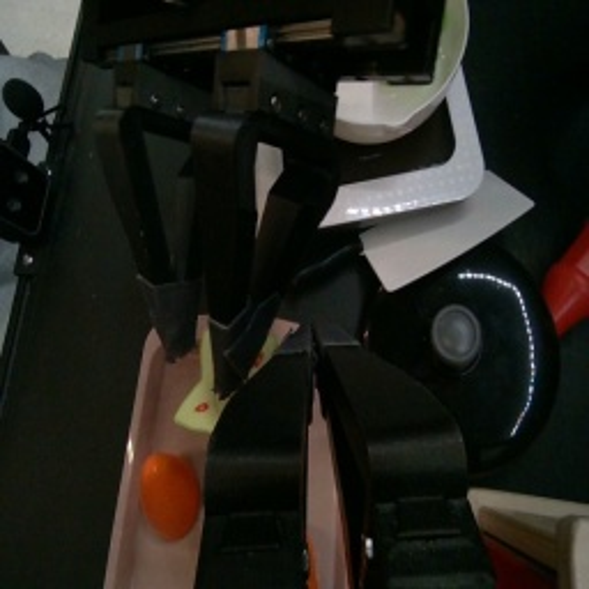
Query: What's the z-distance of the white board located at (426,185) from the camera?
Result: 22.8 cm.
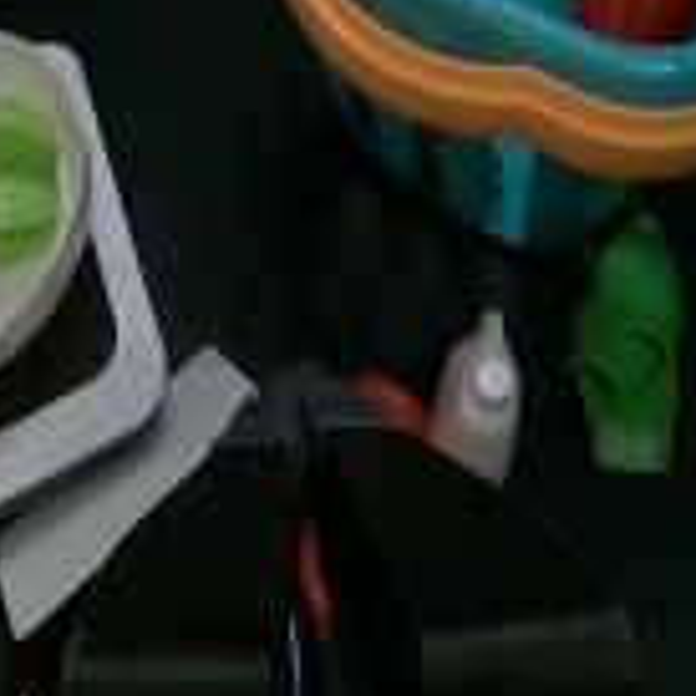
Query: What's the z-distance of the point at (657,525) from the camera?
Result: 29.4 cm.
